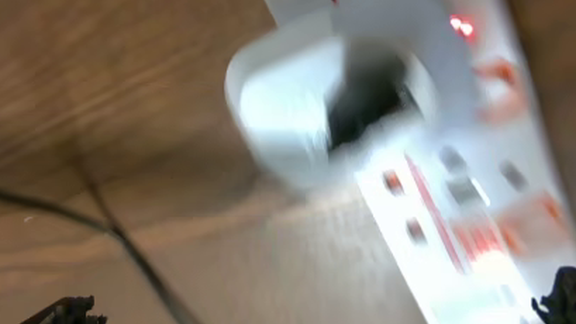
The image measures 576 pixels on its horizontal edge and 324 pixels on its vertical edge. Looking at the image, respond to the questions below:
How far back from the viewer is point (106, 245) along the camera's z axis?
0.264m

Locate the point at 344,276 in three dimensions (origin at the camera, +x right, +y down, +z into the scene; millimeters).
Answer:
(28, 57, 229)

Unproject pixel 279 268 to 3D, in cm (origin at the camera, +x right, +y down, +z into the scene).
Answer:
(-0.4, 5.5, 23.8)

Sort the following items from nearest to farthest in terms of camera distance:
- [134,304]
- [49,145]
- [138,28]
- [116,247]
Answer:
1. [138,28]
2. [49,145]
3. [116,247]
4. [134,304]

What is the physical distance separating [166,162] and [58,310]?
141 millimetres

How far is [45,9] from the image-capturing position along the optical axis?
0.199 m

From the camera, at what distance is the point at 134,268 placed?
26.8cm

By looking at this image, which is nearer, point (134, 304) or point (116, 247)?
point (116, 247)

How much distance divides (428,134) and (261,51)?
0.051 meters

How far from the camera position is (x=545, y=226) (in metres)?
0.165

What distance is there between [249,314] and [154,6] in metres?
0.171

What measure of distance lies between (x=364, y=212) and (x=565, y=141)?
86mm

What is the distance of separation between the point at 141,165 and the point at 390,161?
127 mm

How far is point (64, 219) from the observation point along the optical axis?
262 millimetres

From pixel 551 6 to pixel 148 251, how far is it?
223 millimetres

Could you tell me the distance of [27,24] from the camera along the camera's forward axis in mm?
206

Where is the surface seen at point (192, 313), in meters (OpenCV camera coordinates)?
(-0.056, 0.089, 0.273)

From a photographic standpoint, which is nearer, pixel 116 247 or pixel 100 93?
pixel 100 93

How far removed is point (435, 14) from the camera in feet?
0.363

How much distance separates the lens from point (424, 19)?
110mm

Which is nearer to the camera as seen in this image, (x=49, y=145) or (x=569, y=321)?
(x=569, y=321)

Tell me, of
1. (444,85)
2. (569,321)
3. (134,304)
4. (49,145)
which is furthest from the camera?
(134,304)

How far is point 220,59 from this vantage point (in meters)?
0.190
